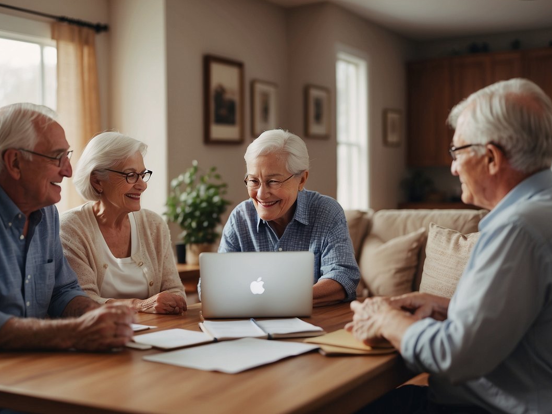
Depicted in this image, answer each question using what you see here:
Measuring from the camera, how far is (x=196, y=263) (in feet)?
13.1

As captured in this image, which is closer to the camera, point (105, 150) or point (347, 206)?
point (105, 150)

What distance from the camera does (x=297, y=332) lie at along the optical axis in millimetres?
1602

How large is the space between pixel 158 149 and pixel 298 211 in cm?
240

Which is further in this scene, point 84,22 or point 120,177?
point 84,22

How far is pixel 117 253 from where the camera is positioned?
2.26 metres

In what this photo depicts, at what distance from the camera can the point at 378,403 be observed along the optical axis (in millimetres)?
1698

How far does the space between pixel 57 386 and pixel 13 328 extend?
32cm

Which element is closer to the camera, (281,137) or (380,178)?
(281,137)

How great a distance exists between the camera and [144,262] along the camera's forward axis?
2282mm

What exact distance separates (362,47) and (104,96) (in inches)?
117

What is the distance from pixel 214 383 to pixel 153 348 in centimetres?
34

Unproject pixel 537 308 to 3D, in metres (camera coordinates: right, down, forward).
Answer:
(0.54, 0.21, 1.27)

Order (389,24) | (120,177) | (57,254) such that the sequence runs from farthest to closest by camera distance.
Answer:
1. (389,24)
2. (120,177)
3. (57,254)

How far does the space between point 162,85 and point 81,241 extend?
8.25 ft

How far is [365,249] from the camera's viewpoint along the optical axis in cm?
361

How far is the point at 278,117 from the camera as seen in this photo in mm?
5796

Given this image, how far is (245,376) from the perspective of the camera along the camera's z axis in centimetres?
125

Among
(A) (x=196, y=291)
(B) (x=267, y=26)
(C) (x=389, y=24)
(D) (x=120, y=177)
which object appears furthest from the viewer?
(C) (x=389, y=24)

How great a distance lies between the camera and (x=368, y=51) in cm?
659

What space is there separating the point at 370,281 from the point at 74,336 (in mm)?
2290

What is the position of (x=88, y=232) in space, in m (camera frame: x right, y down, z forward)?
(-0.66, 0.09, 2.18)

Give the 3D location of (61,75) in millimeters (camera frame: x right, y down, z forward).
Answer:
(-1449, -888, 4140)
